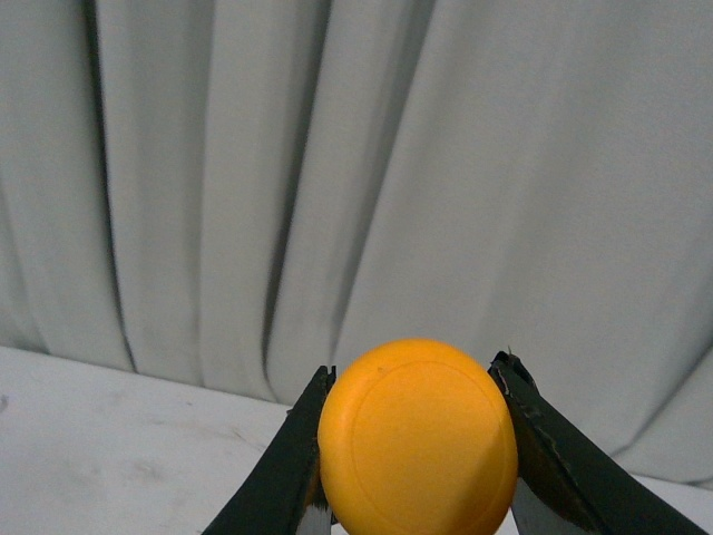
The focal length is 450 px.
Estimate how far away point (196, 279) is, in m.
0.443
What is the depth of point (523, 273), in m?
0.399
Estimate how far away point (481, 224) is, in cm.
38.3
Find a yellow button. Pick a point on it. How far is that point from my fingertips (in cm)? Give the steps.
Where the fingertips would meet: at (392, 372), depth: about 10.0 cm
Yellow button: at (417, 437), depth: about 7.4 cm
Forward = object depth - fingertip depth = 7.4 - 10.0 = -2.6 cm
Right of the fingertips: about 0.2 cm
Down from the fingertips: about 0.5 cm
Total distance = sqrt(forward^2 + right^2 + down^2) = sqrt((-2.6)^2 + 0.2^2 + 0.5^2) = 2.7 cm
